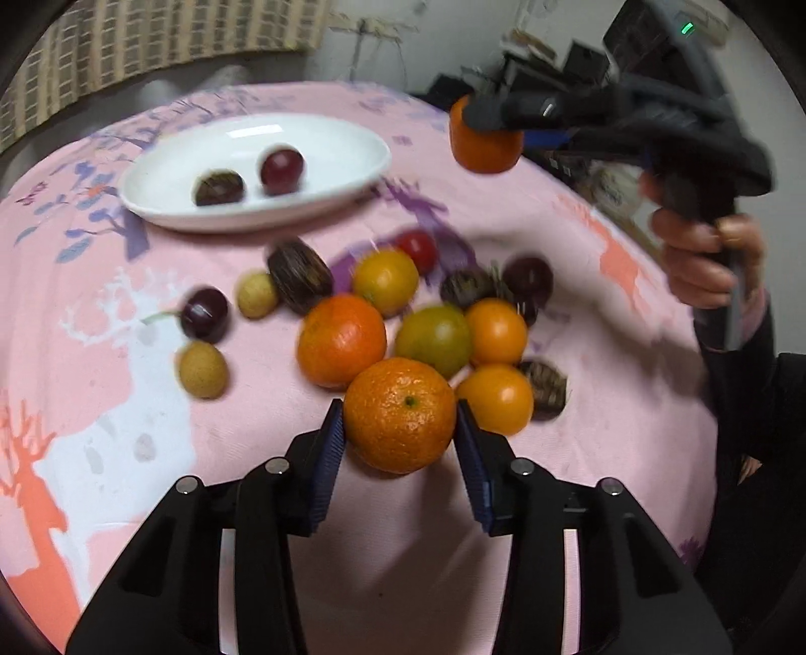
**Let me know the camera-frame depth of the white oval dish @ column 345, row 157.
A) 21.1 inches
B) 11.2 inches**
B

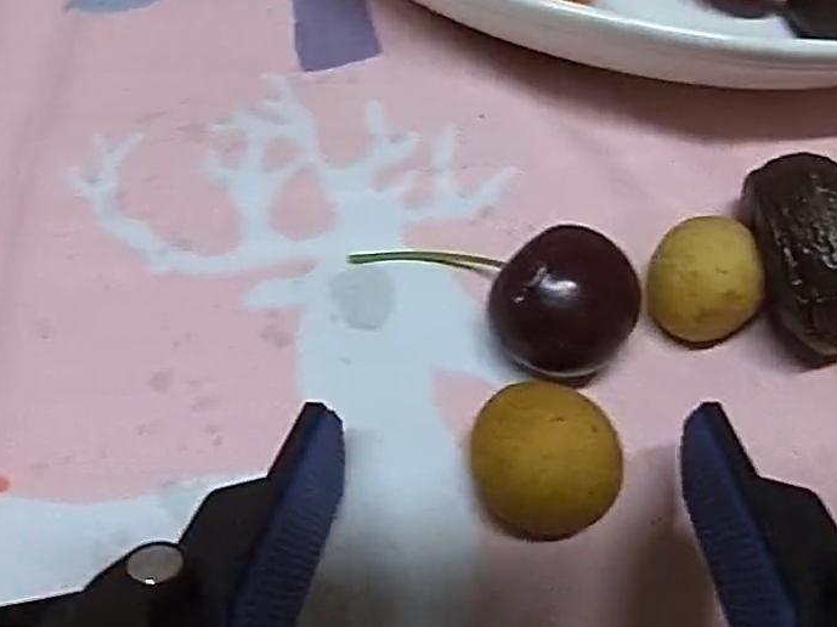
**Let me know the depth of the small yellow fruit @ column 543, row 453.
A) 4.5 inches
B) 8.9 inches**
A

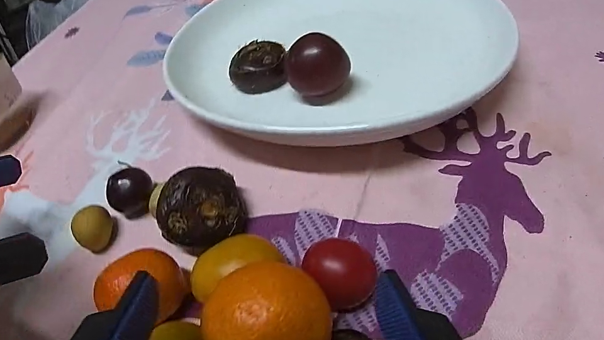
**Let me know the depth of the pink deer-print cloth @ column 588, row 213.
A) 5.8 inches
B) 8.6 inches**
A

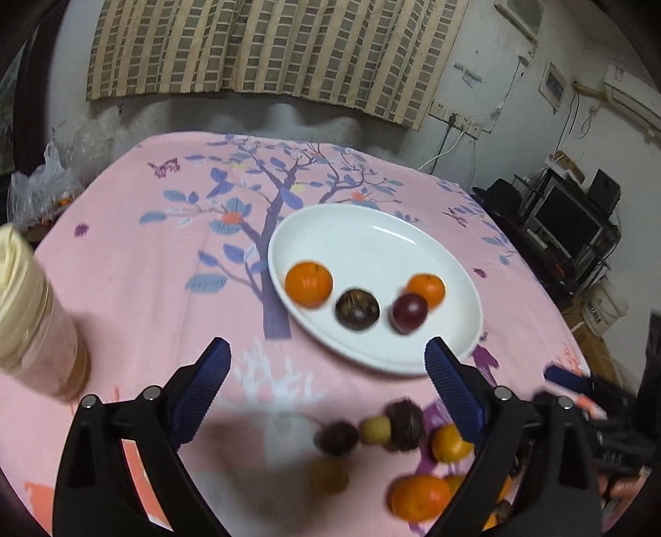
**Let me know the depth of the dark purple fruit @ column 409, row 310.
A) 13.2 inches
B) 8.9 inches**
B

